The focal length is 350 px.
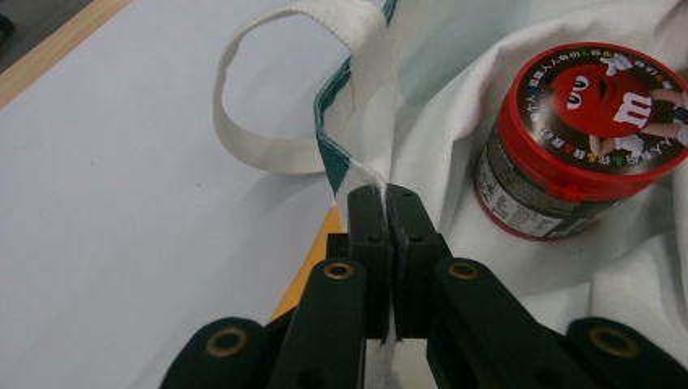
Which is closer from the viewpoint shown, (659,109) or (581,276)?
(659,109)

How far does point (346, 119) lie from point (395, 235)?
0.056 metres

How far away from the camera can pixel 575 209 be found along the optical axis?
14.2 centimetres

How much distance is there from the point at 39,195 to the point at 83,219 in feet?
0.150

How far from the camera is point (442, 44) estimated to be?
22.4 cm

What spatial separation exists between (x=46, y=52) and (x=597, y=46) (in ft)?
1.428

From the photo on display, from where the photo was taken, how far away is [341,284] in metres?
0.068

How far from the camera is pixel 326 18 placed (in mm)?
97

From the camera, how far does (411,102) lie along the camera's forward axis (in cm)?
22.0

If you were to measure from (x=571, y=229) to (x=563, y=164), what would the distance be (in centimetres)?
5.7

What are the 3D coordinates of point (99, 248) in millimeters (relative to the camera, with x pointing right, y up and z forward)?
(-153, -34, 219)

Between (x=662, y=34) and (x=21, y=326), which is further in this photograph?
(x=21, y=326)

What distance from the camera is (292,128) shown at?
23.6 cm

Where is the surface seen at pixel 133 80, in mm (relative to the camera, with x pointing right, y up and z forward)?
(-167, 91, 278)

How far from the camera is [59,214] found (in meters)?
0.234

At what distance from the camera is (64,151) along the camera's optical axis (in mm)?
257

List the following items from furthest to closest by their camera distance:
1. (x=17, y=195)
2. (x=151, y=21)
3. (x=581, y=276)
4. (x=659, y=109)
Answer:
(x=151, y=21), (x=17, y=195), (x=581, y=276), (x=659, y=109)

